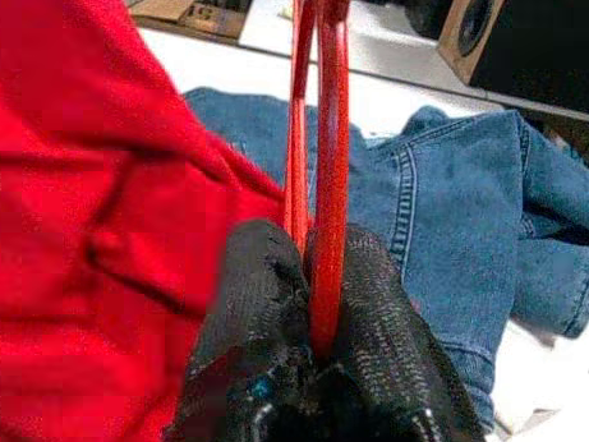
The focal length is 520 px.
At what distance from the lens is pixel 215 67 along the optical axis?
625mm

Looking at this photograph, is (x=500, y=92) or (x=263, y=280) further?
(x=500, y=92)

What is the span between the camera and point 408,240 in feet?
1.019

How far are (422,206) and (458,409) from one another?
276 millimetres

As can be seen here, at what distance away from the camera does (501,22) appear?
0.740m

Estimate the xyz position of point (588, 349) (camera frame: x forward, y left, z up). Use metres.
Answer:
(0.321, -0.173, -0.076)

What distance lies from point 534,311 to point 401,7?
1.113m

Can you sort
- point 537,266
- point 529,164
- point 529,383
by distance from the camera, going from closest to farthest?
point 529,383 → point 537,266 → point 529,164

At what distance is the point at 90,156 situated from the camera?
0.452ft

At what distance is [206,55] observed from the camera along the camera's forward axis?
0.658m

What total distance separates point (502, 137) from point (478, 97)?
45.1 cm

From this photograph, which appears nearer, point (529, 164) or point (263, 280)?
point (263, 280)

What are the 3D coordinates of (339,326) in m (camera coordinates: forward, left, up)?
(0.065, -0.005, -0.013)

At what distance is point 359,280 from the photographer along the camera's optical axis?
0.231 ft

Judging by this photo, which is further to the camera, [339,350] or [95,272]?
[95,272]

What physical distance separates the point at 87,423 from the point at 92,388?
0.033 ft

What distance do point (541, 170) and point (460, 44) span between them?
0.546 m

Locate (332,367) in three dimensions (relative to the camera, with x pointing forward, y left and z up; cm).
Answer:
(6.1, -0.4, -1.7)

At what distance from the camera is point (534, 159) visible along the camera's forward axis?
376mm

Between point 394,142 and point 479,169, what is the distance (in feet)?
0.313

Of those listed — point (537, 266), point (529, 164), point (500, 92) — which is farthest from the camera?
point (500, 92)

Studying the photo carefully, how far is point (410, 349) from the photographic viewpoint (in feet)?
0.202

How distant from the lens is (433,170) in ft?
1.178
